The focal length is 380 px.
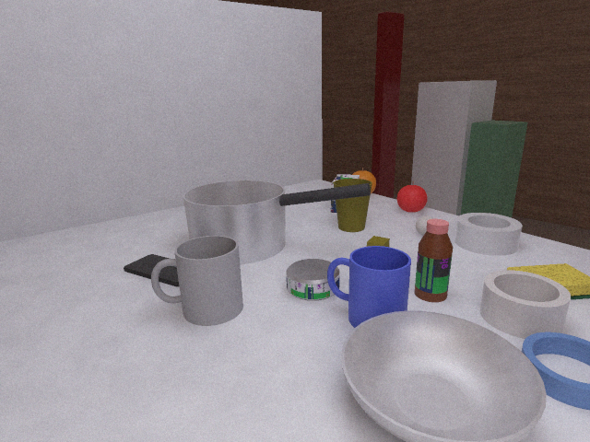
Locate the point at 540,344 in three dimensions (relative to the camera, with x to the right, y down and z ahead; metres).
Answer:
(0.288, 0.145, 0.448)

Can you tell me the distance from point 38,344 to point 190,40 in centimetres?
79.5

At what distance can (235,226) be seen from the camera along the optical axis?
0.681 metres

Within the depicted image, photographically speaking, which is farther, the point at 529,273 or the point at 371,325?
the point at 529,273

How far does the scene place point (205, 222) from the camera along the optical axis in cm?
68.9

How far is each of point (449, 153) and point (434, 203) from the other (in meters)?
0.321

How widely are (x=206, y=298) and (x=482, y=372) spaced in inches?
13.42

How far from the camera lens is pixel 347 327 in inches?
20.27

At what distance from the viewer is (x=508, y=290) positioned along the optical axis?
0.554 metres

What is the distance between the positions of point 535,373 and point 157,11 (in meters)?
1.023

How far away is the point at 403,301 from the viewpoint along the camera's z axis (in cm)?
48.9

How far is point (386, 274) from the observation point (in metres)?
0.466

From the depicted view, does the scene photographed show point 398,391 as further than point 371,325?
No

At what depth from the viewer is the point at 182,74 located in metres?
0.990

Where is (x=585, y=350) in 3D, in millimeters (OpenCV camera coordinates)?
(330, 147, 433)

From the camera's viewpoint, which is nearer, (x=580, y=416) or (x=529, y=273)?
(x=580, y=416)

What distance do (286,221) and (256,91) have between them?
0.439m

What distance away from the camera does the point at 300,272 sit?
0.596 meters

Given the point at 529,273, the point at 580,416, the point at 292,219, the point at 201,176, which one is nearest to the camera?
the point at 580,416

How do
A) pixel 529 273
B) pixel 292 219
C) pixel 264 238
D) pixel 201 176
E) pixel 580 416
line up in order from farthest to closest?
pixel 201 176 > pixel 292 219 > pixel 264 238 > pixel 529 273 > pixel 580 416

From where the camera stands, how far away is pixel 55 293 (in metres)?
0.624

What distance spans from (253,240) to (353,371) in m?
0.355

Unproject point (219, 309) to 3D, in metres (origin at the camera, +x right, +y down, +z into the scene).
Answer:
(-0.103, 0.122, 0.523)
